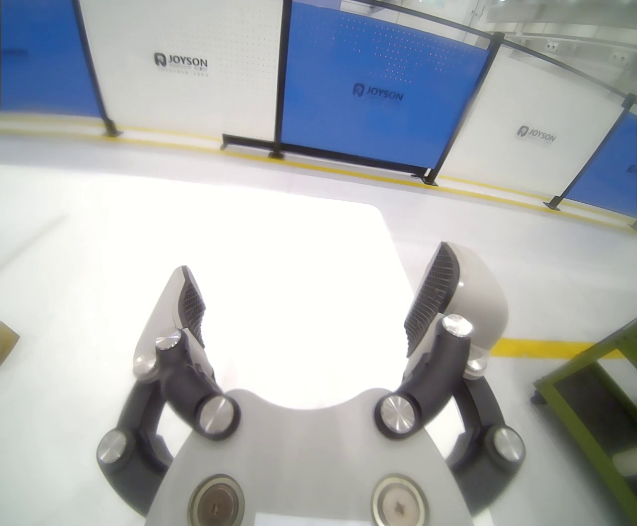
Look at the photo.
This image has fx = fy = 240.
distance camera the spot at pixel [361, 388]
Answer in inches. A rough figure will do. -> 10 inches
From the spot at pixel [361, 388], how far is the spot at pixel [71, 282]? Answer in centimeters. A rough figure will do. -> 39 centimeters
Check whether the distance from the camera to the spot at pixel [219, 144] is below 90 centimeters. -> no
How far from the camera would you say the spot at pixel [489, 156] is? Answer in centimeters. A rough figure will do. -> 210 centimeters
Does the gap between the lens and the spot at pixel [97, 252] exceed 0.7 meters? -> no
